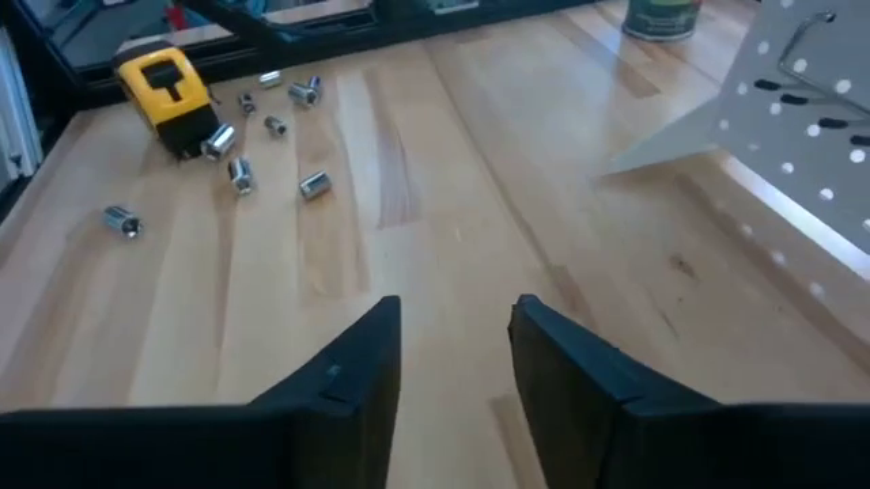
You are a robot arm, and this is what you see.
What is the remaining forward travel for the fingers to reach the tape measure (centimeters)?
Something like 27cm.

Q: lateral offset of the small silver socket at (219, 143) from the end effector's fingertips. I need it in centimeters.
It's 19cm to the left.

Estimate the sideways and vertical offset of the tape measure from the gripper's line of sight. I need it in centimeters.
About 22cm to the left and 5cm up.

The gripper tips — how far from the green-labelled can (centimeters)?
43cm.

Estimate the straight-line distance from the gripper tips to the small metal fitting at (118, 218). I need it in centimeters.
roughly 31cm

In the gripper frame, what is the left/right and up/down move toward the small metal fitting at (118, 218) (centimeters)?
Go 23cm to the left and 4cm down.

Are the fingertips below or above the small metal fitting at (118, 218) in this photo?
The fingertips appear below the small metal fitting at (118, 218) in the photo.

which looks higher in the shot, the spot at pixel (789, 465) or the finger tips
In the shot, the finger tips appear higher than the spot at pixel (789, 465).

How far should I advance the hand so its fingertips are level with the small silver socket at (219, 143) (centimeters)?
27cm along the approach axis.

